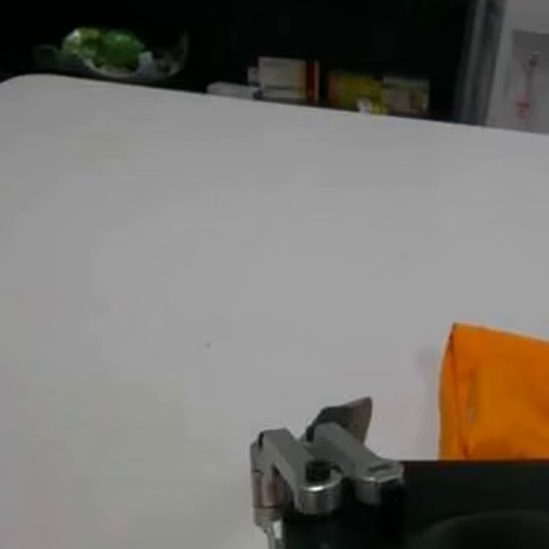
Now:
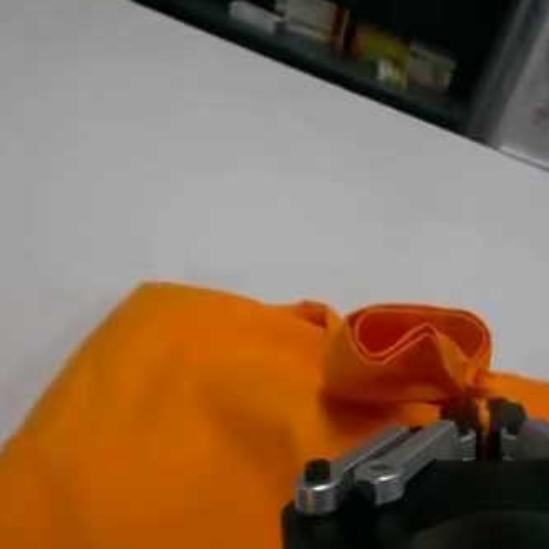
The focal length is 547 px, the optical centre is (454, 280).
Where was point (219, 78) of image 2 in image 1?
[215, 125]
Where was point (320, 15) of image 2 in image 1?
[292, 75]
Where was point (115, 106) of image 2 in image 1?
[128, 167]
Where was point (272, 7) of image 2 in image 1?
[246, 80]
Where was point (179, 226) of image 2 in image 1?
[212, 246]
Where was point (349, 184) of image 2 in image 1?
[357, 183]
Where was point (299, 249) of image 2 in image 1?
[326, 243]
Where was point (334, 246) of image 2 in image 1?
[358, 234]
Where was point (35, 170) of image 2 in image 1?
[71, 229]
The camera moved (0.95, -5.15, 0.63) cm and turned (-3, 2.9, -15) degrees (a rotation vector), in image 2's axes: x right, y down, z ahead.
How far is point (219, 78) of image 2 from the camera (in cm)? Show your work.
Same point in image 1: (215, 125)
Lens distortion: small
Without the rotation = (215, 125) rotated by (3, -2.9, 15) degrees = (231, 27)
Disparity in y = 27 − 78 = -51 px
Pixels from centre = 27 − 280 = -253 px
Depth = (focal length × move down − pixels from centre × move ahead) ÷ disparity = (547 × (-5.15) − (-253) × 0.63) ÷ (-51) = (-2817.05 − (-159.39)) ÷ (-51) = -2657.66 ÷ (-51) = 52.1 cm
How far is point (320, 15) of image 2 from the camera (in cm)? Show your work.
Same point in image 1: (292, 75)
Lens distortion: small
Without the rotation = (292, 75) rotated by (3, -2.9, 15) degrees = (323, -2)
Disparity in y = -2 − 15 = -17 px
Pixels from centre = -2 − 280 = -282 px
Depth = (focal length × move down − pixels from centre × move ahead) ÷ disparity = (547 × (-5.15) − (-282) × 0.63) ÷ (-17) = (-2817.05 − (-177.66)) ÷ (-17) = -2639.39 ÷ (-17) = 155.3 cm
